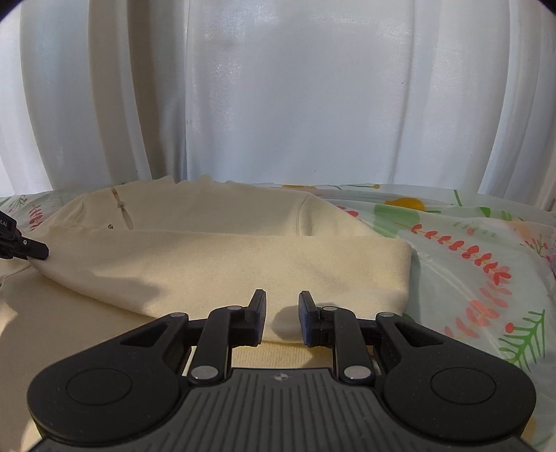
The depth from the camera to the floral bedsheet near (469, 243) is 0.23 meters.
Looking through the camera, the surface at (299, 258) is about 0.22 meters away.
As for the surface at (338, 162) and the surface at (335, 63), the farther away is the surface at (338, 162).
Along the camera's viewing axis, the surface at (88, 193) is 0.31 meters out.
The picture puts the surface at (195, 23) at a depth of 0.25 meters.
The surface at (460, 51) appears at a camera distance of 0.23 meters.
